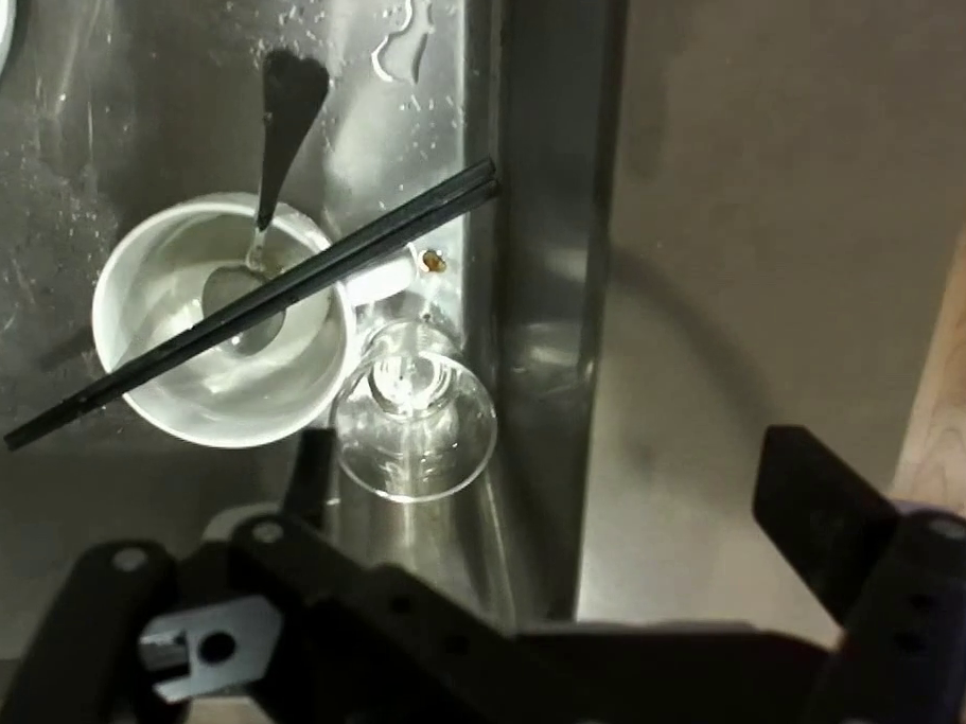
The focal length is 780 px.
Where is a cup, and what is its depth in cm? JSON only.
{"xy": [415, 415], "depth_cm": 42.2}
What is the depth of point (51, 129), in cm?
38.1
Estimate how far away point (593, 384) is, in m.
0.226
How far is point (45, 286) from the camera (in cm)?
41.1
